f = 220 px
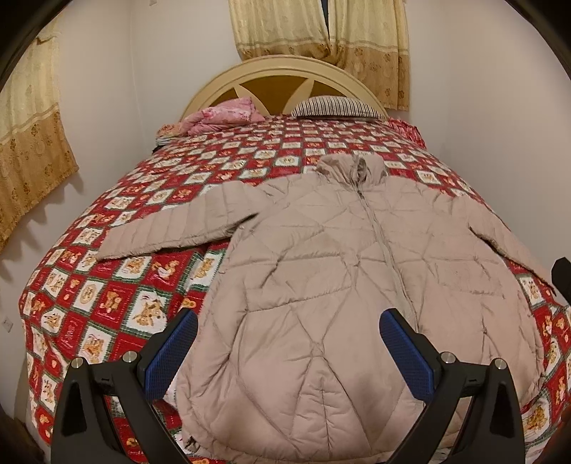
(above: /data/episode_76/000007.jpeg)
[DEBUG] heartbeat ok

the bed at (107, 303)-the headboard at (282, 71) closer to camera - the bed
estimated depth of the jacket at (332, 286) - 25.1 centimeters
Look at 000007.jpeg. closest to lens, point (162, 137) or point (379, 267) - point (379, 267)
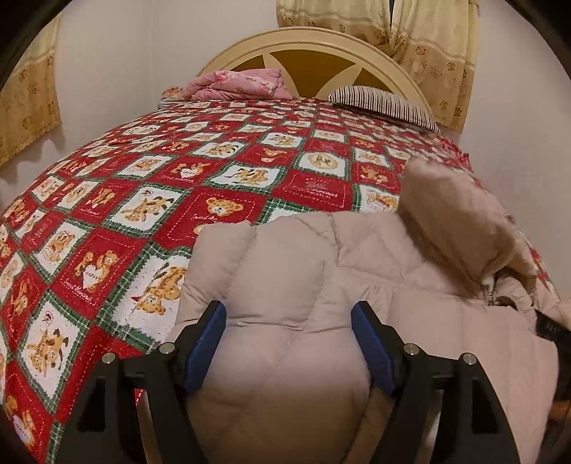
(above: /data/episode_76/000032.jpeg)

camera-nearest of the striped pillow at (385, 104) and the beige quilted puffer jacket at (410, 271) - the beige quilted puffer jacket
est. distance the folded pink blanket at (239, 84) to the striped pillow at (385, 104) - 74.6 centimeters
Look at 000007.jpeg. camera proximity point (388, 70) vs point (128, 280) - point (128, 280)
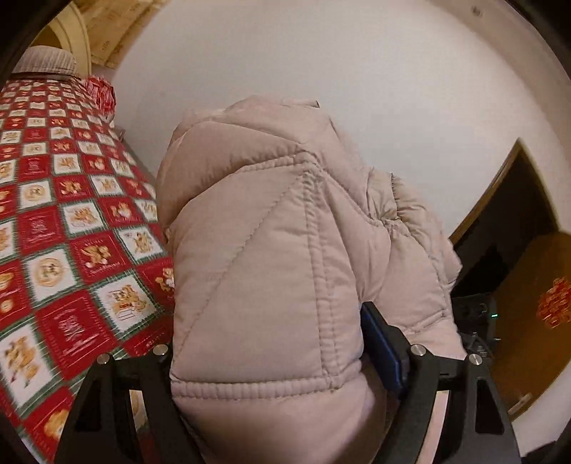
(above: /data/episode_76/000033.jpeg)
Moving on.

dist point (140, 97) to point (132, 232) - 181.2 centimeters
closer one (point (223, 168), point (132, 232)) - point (223, 168)
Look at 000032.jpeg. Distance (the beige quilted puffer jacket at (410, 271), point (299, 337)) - 10.4 centimeters
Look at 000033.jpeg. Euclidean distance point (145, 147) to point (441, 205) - 210.9 centimeters
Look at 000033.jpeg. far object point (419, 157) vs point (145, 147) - point (145, 147)
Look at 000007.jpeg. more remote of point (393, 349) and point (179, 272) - point (179, 272)
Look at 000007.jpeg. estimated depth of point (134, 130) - 150.3 centimeters
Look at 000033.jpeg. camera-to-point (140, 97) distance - 122.9 centimeters
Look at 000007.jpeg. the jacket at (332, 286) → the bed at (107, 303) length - 37.2 centimeters
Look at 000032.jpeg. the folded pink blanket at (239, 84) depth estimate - 85.1 centimeters
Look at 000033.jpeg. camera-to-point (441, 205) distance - 94.8 centimeters
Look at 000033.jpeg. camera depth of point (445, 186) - 91.5 centimeters
